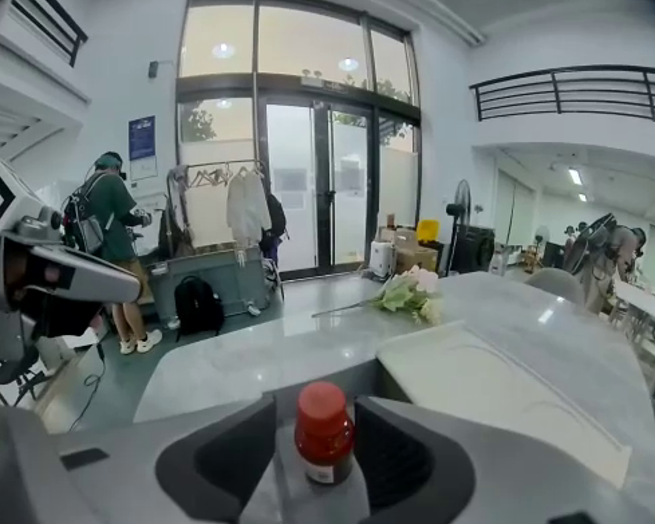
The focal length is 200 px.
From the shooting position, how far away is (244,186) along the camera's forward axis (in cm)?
198.8

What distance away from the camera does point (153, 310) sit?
1584mm

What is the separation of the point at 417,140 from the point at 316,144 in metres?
1.81

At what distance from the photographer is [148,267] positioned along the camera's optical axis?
1.43 meters

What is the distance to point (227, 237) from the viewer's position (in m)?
2.28

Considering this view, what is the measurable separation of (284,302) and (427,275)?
2.00 metres

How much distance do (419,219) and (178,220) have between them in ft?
11.68

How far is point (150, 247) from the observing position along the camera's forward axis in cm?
166.5

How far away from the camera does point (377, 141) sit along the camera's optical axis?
2.82 m

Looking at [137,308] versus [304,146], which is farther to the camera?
[304,146]

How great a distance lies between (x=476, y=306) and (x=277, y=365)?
0.51 meters

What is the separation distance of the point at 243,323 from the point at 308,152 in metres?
2.22

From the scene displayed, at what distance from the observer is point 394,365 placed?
174 mm

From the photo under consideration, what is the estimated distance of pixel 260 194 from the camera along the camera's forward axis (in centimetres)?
196.2

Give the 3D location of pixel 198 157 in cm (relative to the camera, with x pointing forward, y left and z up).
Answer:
(202.1, 144.6, 126.8)

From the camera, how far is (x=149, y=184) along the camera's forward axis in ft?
5.37

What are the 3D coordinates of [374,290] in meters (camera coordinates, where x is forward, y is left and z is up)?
(2.584, -0.610, -0.354)

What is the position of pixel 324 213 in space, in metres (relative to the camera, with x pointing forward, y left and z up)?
(2.803, 0.033, 0.666)

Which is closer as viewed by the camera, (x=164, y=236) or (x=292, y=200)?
(x=164, y=236)

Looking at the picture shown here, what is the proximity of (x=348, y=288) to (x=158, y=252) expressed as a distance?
2232mm

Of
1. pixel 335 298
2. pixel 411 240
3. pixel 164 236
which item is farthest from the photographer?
pixel 411 240

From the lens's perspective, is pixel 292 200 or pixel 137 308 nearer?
pixel 137 308

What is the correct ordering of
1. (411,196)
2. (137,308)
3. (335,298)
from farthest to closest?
(411,196), (335,298), (137,308)
